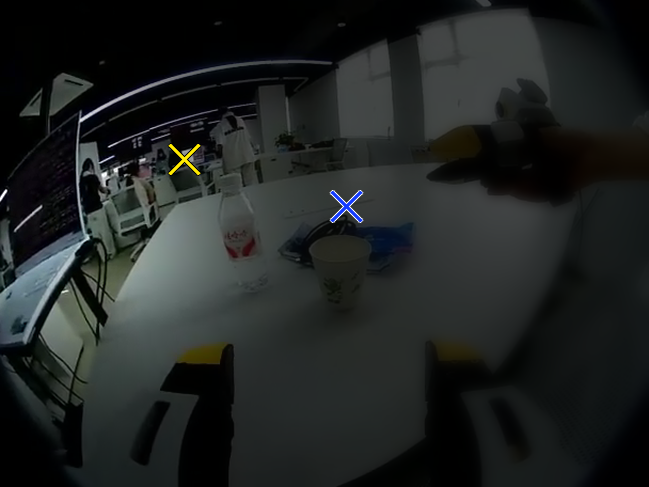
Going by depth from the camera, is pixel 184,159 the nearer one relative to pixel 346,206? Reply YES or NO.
NO
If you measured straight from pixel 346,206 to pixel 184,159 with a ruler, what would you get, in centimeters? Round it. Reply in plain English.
I get 319cm.
